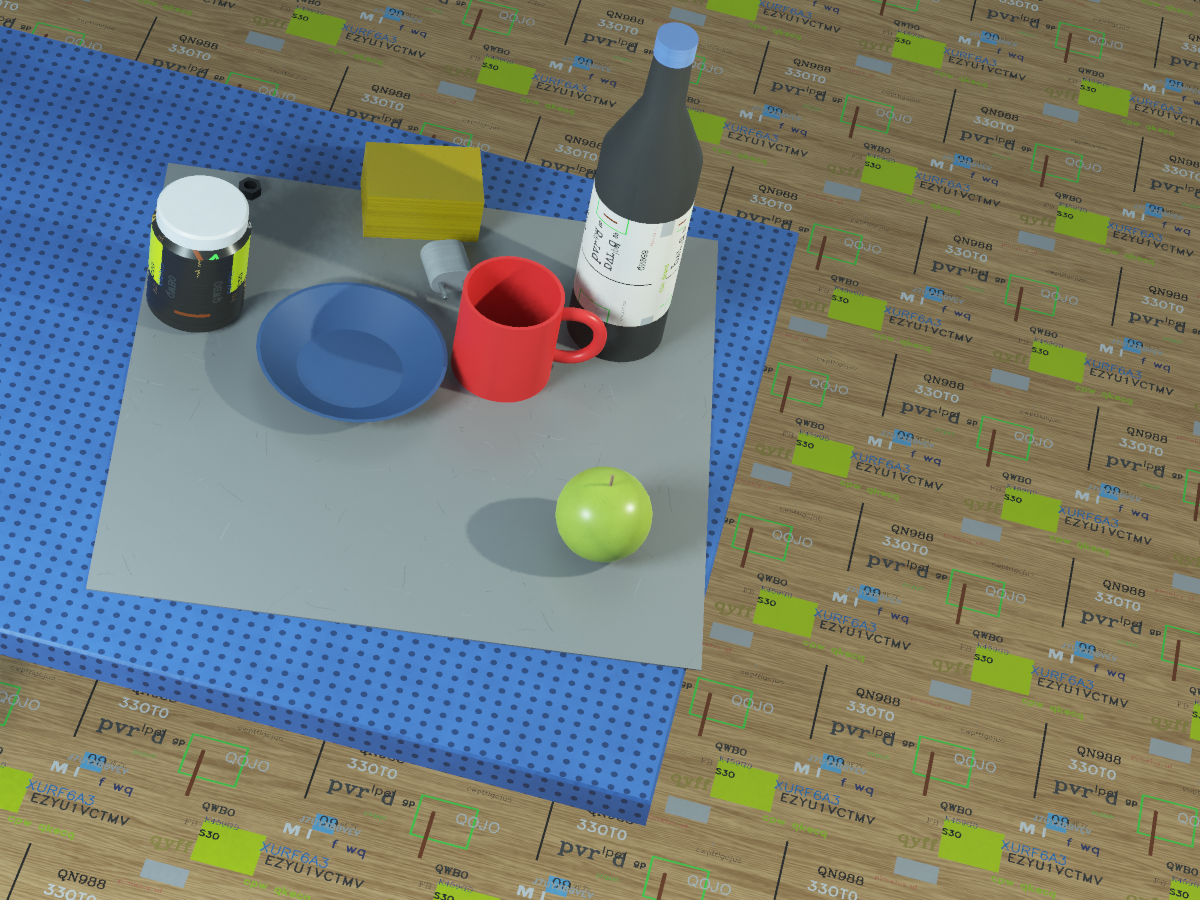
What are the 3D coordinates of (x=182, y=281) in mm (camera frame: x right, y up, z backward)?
(-310, 125, -2630)

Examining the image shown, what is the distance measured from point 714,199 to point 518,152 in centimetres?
22.5

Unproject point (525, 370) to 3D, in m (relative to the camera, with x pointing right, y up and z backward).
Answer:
(-0.056, 0.060, -2.654)

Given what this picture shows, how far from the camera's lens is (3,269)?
2693mm

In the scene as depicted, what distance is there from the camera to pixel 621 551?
2553 mm

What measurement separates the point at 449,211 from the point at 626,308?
178mm

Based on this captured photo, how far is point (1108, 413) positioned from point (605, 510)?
138.2cm

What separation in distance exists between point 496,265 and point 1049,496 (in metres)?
1.196

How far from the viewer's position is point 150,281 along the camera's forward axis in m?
2.660

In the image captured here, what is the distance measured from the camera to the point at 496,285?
2.685 m

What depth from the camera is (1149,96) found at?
4166 mm

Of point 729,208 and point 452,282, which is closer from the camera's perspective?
point 452,282

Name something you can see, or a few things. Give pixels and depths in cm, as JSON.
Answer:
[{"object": "charger", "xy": [445, 265], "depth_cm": 272.9}, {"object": "nut", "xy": [252, 185], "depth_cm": 278.6}]

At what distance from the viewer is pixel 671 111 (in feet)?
8.394

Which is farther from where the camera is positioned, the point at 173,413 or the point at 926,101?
the point at 926,101

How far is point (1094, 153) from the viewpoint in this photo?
13.398ft

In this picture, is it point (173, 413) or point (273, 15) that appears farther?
point (273, 15)

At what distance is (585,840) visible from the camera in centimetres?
332.8
